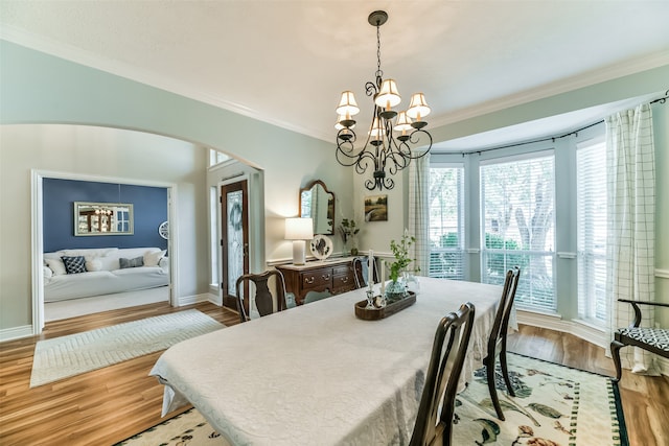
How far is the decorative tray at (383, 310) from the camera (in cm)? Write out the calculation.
Edges: (354, 313), (415, 301)
Real size ≈ 41.0 cm
Size in the image = sqrt((415 - 354)^2 + (313 - 301)^2) = 62 px
Focal length ≈ 280 px
Distance = focal length * real size / size in the image = 280 * 41.0 / 62 = 185.2 cm
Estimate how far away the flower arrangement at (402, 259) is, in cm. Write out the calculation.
Edges: (405, 230), (409, 273)
Real size ≈ 31.5 cm
Size in the image = sqrt((409 - 405)^2 + (273 - 230)^2) = 43 px
Distance = focal length * real size / size in the image = 280 * 31.5 / 43 = 205.1 cm
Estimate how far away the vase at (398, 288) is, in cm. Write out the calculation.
Edges: (397, 276), (397, 300)
Real size ≈ 17.9 cm
Size in the image = 300 - 276 = 24 px
Distance = focal length * real size / size in the image = 280 * 17.9 / 24 = 208.8 cm
